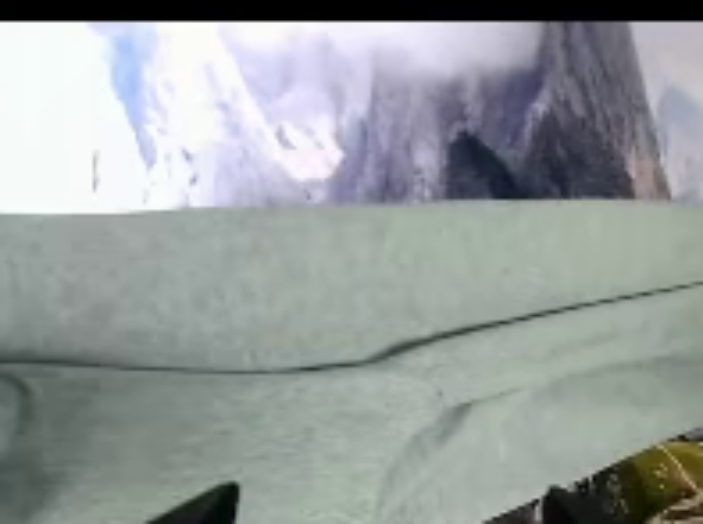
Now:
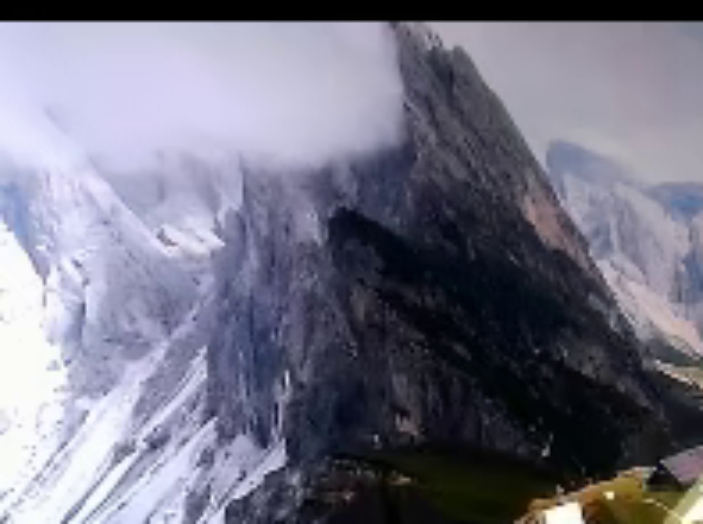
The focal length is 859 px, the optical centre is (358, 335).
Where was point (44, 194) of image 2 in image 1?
[162, 61]
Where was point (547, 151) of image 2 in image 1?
[661, 97]
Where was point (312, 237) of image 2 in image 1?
[430, 160]
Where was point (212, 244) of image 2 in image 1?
[330, 153]
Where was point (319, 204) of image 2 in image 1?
[443, 123]
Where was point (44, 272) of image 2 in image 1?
[150, 159]
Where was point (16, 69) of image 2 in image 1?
out of view
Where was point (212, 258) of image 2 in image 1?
[328, 170]
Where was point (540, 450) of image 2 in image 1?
hidden
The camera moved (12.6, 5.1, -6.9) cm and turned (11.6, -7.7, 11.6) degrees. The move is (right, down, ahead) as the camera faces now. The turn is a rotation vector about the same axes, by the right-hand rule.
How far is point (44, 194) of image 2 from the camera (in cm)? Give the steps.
Same point in image 1: (162, 61)
Lens distortion: small
With the camera's turn undone = (162, 61) rotated by (-11.6, 7.7, -11.6) degrees = (254, 277)
Disparity in x = 254 - 44 = 210 px
Pixels from centre = 254 - 358 = -104 px
Depth = (focal length · move right - pixels from centre · move ahead) / disparity = (859 · 12.6 - (-104) · (-6.9)) / 210 = (10823.4 - 717.6) / 210 = 10105.8 / 210 = 48.1 cm
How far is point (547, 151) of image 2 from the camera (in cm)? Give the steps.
Same point in image 1: (661, 97)
Lens distortion: small
With the camera's turn undone = (661, 97) rotated by (-11.6, 7.7, -11.6) degrees = (743, 200)
Disparity in x = 743 - 547 = 196 px
Pixels from centre = 743 - 358 = 385 px
Depth = (focal length · move right - pixels from centre · move ahead) / disparity = (859 · 12.6 - 385 · (-6.9)) / 196 = (10823.4 - (-2656.5)) / 196 = 13479.9 / 196 = 68.8 cm
